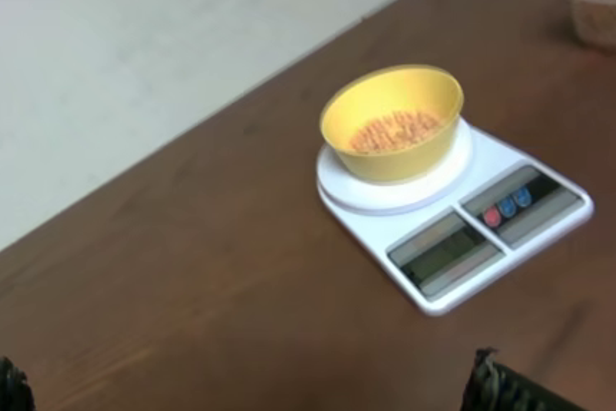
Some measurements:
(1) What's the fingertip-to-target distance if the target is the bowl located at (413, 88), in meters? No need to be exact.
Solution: 0.40 meters
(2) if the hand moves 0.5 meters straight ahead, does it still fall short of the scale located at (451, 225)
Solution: no
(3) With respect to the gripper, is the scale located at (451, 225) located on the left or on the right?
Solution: right
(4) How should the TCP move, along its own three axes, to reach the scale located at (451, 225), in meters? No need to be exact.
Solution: 0.16 meters to the right, 0.09 meters down, 0.26 meters forward
